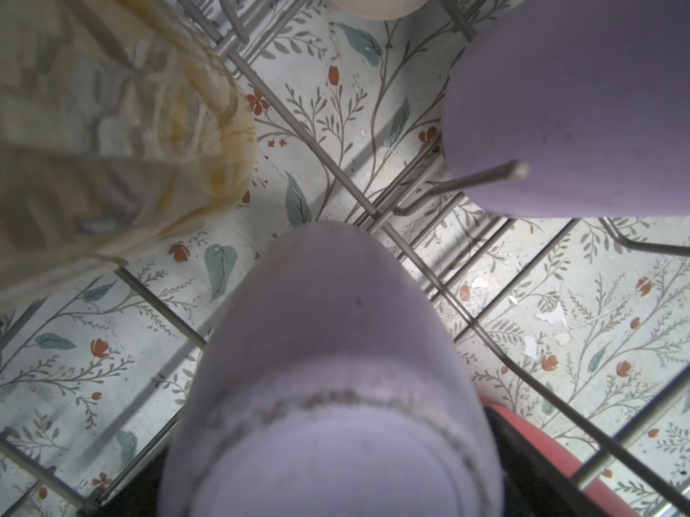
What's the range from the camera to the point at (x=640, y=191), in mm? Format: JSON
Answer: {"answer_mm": 76}
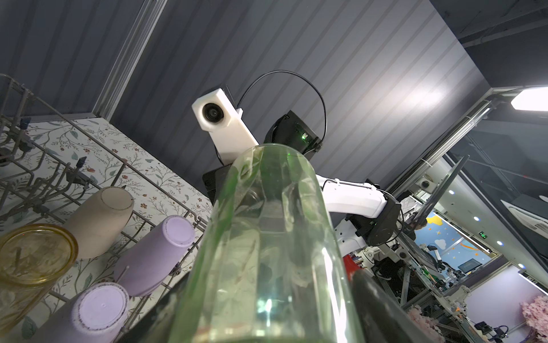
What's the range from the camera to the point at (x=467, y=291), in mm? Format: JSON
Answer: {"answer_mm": 2167}
